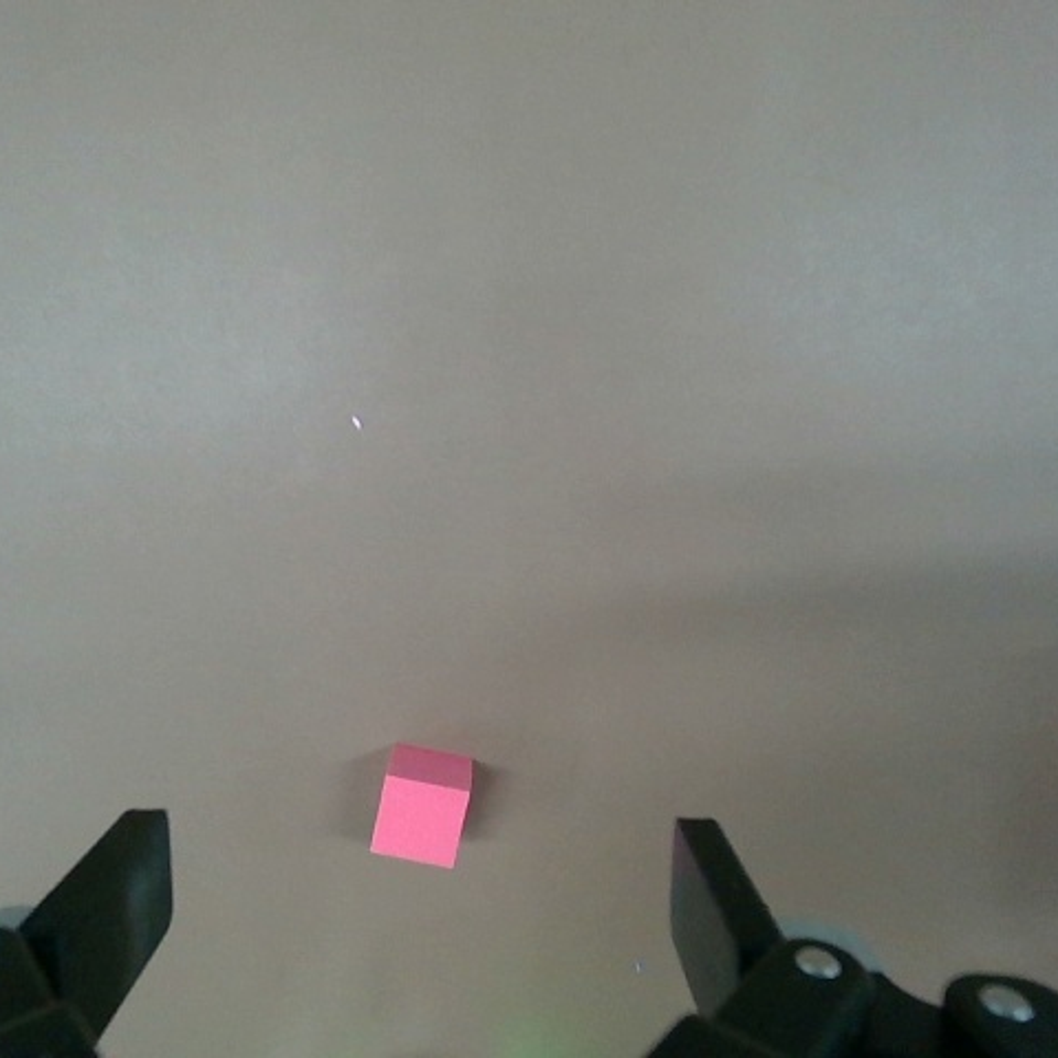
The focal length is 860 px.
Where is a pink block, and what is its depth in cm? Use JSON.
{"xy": [422, 810], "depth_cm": 60.2}
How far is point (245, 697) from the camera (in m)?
0.645
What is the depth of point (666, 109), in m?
0.577
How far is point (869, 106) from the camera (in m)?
0.576
